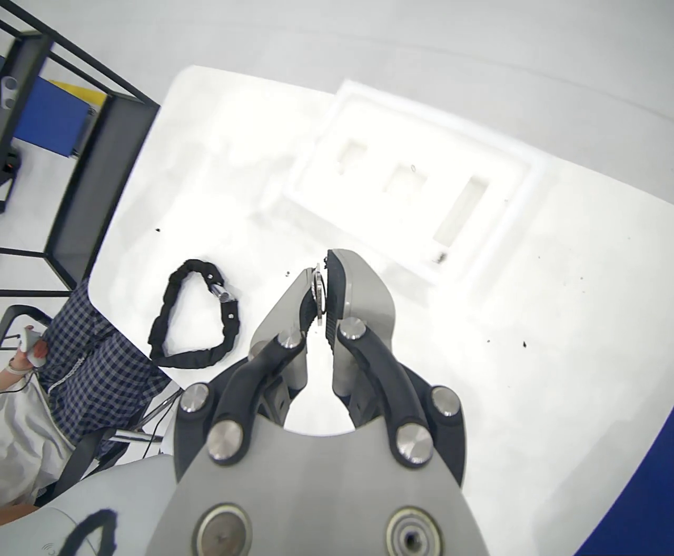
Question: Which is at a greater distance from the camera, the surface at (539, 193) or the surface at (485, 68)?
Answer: The surface at (485, 68).

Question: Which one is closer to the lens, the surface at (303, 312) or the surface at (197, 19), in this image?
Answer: The surface at (303, 312).

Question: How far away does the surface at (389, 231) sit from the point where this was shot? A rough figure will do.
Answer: 34 centimeters.

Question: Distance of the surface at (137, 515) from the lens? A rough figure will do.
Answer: 31 centimeters.

